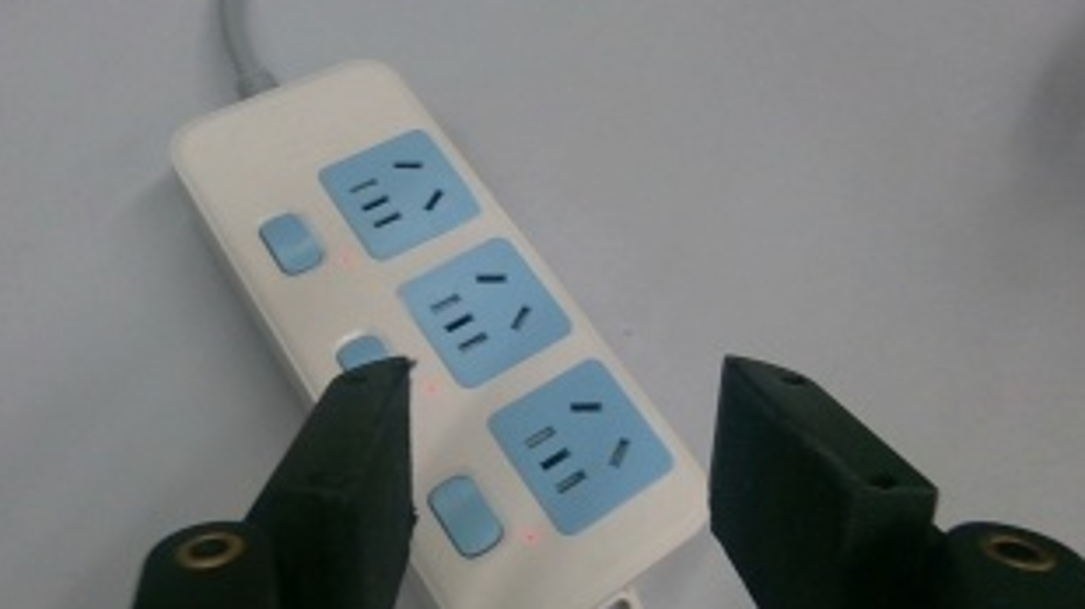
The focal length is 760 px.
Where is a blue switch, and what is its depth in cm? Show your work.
Position in the image: (456, 502)
Opposite edges: (443, 483), (486, 547)
Apparent span = √((486 - 443)² + (547 - 483)²) = 77 px
Physical span ≈ 1.7 cm
Distance from the camera = focal length · physical span / apparent span = 760 · 1.7 / 77 = 16.8 cm
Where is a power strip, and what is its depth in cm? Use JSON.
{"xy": [386, 267], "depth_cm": 19.6}
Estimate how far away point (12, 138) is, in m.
0.233
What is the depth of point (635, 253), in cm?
24.2
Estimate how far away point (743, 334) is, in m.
0.235
